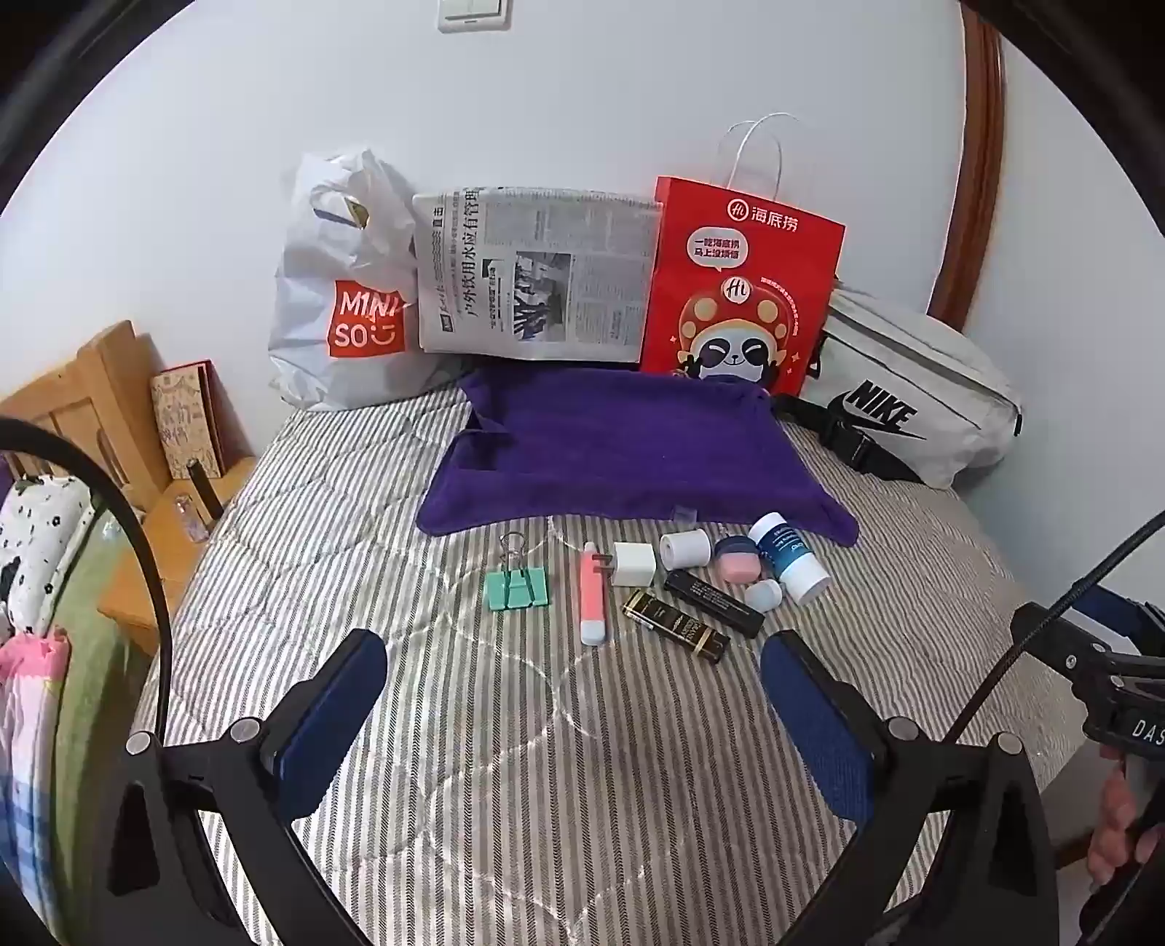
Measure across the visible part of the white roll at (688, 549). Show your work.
Real size ≈ 4.0 cm
Edge pixels: (659, 553), (711, 547)
Size in the image = √((711 − 659)² + (553 − 547)²) = 52 px
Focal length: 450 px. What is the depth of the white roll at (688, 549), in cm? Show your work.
Depth = focal length × real size / size in the image = 450 × 4.0 / 52 = 34.6 cm
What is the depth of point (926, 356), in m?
0.400
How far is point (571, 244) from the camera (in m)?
0.429
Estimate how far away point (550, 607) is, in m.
0.309
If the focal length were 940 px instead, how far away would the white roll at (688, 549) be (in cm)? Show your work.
Depth = focal length × real size / size in the image = 940 × 4.0 / 52 = 72.3 cm
